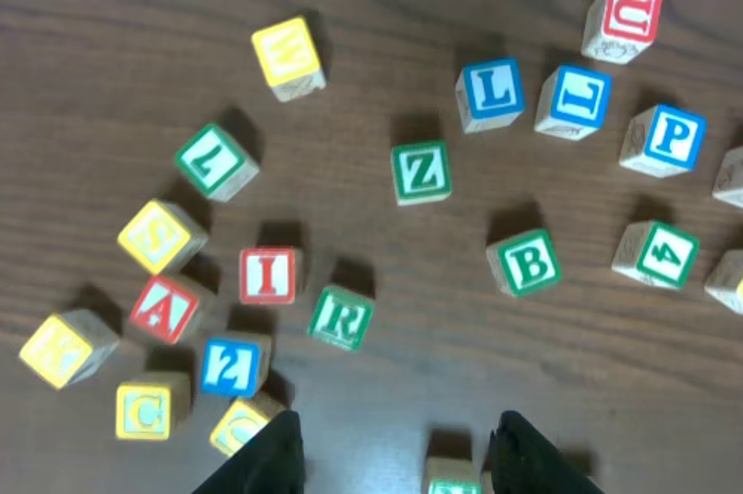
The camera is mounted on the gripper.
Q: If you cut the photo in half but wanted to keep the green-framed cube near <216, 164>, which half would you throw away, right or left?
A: right
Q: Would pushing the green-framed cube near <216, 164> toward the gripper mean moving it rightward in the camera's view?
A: yes
